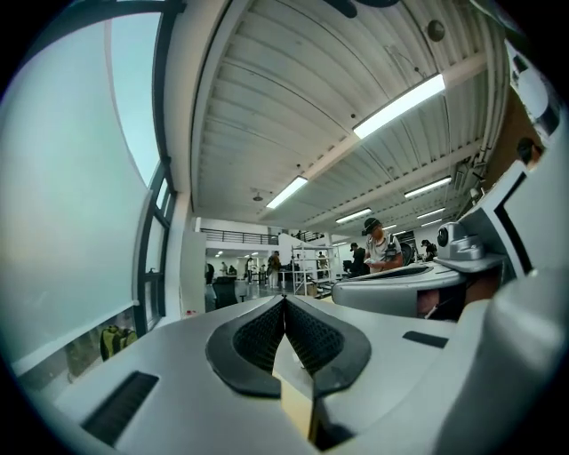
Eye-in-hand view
In terms of distance from the camera, by what margin does pixel (174, 268) exceed pixel (327, 115), in m? Leave out the unit.
0.50
what is distance of pixel (168, 279) to the camera
(in m) Leave out the unit.
1.67
Camera distance of pixel (315, 156), in m? Leave out the unit.
1.94
Work out how far pixel (255, 146) is from the camera's viewpoint. (in m) Leave out the unit.
1.70
What is the true 3D distance from pixel (174, 268) to pixel (170, 308), in m? Leave out the unit.
0.64
Can you estimate how far pixel (315, 156) is from pixel (255, 146), in m? Leave out the unit.
0.93
I'd like to know the distance between pixel (327, 115) and pixel (252, 147). (in m) Leave out the unit.
1.08
I want to know how far pixel (170, 308) is from the camera. (in m) Leave out the unit.
1.54
